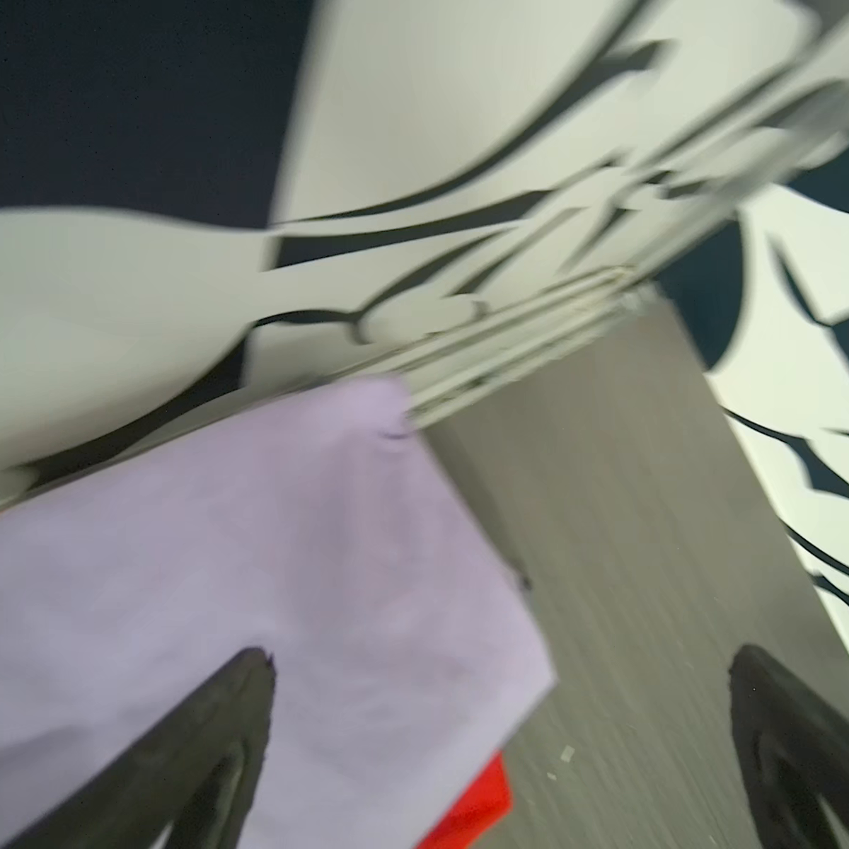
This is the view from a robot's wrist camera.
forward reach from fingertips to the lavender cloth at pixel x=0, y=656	51 mm
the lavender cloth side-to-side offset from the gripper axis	left: 168 mm
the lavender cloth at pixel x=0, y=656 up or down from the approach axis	down
